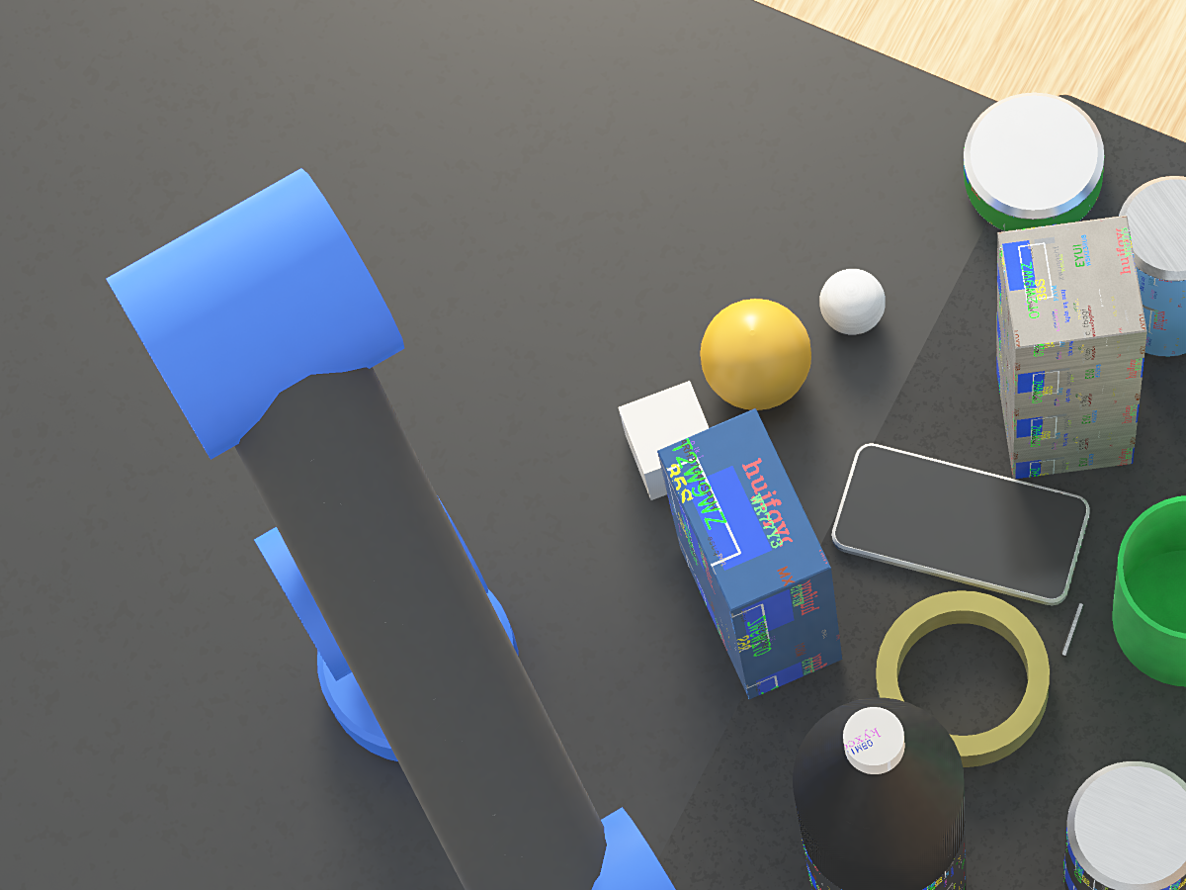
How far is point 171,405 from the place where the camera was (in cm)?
219.9

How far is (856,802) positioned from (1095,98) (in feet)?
4.12

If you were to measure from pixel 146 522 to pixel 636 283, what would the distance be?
0.34 metres

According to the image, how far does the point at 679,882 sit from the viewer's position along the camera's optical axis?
205.6 centimetres

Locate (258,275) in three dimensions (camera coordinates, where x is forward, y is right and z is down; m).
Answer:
(1.489, -0.140, -0.071)

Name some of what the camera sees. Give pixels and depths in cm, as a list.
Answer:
- ball [852,302]: 213.5 cm
- box [752,553]: 194.8 cm

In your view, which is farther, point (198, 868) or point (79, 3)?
point (79, 3)

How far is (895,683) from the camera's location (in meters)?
2.06

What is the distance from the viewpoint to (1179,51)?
9.602 feet

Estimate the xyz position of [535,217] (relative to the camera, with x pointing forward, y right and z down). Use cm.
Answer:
(222.0, -3.6, -14.2)

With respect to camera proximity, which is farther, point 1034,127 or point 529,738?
point 1034,127

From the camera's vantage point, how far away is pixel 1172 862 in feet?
6.30

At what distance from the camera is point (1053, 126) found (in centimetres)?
216.6

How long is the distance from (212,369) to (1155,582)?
783mm

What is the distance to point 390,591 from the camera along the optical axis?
1532 millimetres

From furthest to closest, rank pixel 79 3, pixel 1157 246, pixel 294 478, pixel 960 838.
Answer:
pixel 79 3, pixel 1157 246, pixel 960 838, pixel 294 478

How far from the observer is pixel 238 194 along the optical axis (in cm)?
224.7

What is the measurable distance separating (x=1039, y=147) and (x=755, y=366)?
0.749 ft
